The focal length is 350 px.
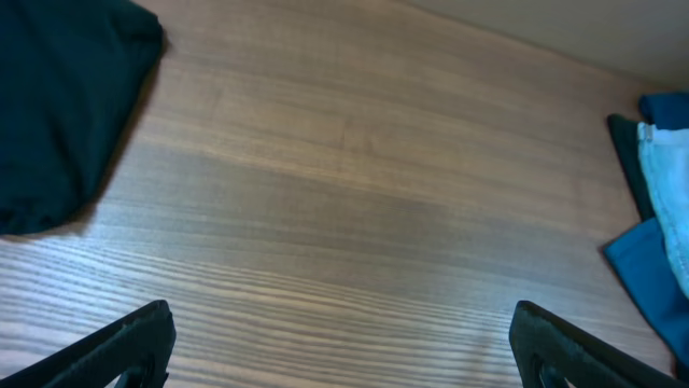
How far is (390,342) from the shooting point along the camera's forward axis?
364 millimetres

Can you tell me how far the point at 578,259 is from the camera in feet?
1.563

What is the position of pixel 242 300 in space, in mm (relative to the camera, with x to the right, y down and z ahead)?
(-101, 103, 343)

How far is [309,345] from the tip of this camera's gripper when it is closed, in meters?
0.274

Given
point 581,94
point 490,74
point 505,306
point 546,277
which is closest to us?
point 505,306

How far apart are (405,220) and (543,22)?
18.77 inches

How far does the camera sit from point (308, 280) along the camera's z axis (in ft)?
1.206

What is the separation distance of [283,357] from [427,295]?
0.170 m

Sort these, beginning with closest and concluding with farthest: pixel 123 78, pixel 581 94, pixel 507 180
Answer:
pixel 123 78, pixel 507 180, pixel 581 94

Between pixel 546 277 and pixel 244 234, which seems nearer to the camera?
pixel 244 234

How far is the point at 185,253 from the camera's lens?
0.346m

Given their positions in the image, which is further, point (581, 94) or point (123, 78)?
point (581, 94)

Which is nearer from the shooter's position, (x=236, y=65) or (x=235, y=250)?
(x=235, y=250)

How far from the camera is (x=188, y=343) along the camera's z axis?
31.6 cm

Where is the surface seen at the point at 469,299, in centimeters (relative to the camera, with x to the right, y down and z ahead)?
(14.5, 12.2, 40.8)

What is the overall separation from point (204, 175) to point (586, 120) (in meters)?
0.629

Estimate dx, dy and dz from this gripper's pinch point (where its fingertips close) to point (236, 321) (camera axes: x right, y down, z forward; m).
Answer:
(-0.104, 0.088, 0.238)

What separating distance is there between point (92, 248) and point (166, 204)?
7.5 centimetres

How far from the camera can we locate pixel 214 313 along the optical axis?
1.087 ft

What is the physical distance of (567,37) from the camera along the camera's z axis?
63.9 cm

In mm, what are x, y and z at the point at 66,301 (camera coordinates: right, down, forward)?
(-246, 93, 304)

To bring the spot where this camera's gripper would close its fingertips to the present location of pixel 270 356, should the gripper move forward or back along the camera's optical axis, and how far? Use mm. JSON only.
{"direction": "forward", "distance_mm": 234}

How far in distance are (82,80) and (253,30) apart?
22.3 centimetres

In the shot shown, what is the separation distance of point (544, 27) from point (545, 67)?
0.069 meters

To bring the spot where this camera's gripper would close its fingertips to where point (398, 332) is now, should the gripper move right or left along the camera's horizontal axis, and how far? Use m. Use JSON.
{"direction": "right", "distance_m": 0.057}

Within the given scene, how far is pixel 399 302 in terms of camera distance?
1.260 ft

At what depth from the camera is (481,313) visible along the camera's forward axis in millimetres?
405
